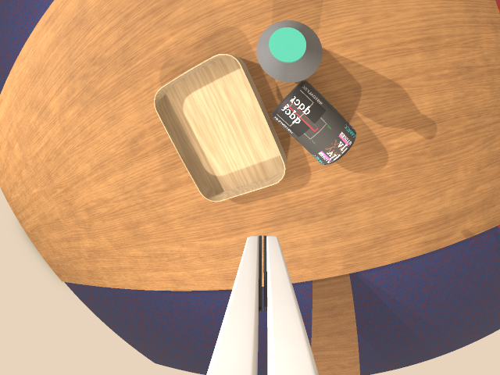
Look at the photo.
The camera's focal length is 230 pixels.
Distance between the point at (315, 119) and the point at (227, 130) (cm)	16.1cm
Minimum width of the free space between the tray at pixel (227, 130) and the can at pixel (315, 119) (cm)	1.0cm
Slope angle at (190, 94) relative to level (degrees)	0 degrees
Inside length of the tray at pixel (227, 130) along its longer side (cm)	22.1cm
